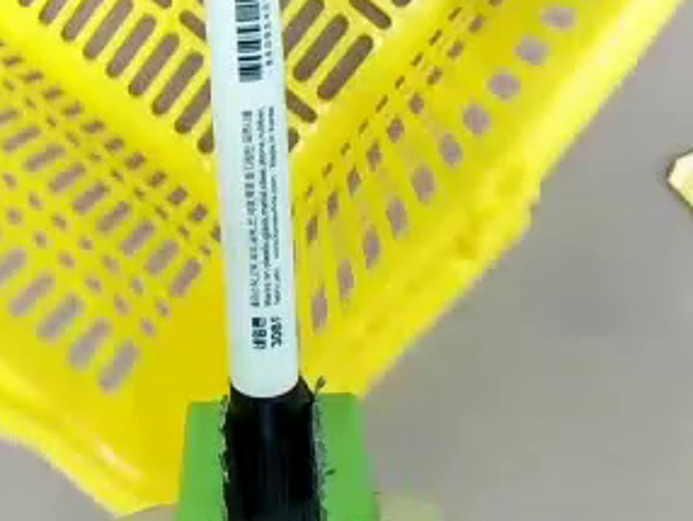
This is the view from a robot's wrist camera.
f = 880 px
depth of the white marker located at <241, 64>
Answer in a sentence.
In this image, the depth of the white marker located at <241, 64> is roughly 112 mm.
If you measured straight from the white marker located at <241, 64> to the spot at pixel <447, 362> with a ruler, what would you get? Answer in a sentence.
The direct distance between the white marker located at <241, 64> and the spot at pixel <447, 362> works out to 328 mm.
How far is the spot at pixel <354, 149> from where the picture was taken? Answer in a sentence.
The camera is separated from the spot at pixel <354, 149> by 355 mm.
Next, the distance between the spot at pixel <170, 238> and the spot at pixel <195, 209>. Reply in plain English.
Straight-line distance, the spot at pixel <170, 238> to the spot at pixel <195, 209>: 35 mm.
